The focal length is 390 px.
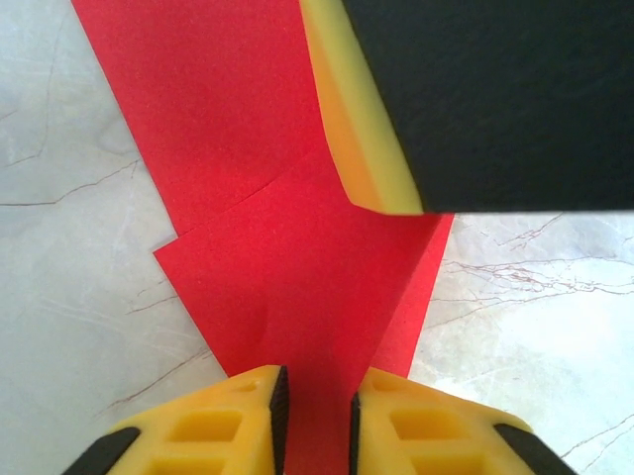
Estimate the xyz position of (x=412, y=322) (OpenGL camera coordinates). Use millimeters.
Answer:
(28, -23, -106)

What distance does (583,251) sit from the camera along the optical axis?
0.119 metres

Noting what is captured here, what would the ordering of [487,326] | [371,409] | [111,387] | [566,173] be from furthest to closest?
[487,326] → [111,387] → [371,409] → [566,173]

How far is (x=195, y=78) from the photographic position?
0.099m

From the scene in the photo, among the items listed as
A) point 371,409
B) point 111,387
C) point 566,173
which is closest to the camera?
point 566,173

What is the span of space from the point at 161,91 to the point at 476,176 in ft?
0.291

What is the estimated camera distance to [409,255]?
0.107m

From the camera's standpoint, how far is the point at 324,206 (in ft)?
0.334

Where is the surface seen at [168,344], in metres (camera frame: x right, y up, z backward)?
(-0.034, -0.026, -0.093)

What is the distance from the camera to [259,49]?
0.339 ft

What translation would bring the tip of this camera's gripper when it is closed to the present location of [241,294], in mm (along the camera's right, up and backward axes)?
(-18, 22, -3)

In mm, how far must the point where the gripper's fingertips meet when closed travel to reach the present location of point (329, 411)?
8

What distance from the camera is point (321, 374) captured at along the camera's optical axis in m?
0.096

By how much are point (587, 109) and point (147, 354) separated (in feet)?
0.311

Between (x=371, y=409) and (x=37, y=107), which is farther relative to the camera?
(x=37, y=107)

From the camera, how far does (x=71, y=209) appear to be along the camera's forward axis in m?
0.092

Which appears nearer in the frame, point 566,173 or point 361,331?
point 566,173

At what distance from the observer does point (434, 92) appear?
32mm

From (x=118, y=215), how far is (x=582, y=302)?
134mm

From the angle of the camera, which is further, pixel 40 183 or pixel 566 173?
pixel 40 183

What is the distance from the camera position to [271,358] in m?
0.095

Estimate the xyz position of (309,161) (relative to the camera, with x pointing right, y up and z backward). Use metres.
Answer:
(0.000, 0.020, -0.103)

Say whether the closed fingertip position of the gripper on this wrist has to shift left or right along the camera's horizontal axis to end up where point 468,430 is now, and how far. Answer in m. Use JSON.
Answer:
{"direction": "right", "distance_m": 0.024}

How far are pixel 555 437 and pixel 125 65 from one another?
154 mm

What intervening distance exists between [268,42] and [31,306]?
88 mm

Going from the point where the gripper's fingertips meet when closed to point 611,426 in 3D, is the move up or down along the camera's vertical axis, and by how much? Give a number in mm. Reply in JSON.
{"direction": "down", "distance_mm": 20}

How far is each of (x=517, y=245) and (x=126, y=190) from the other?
0.359ft
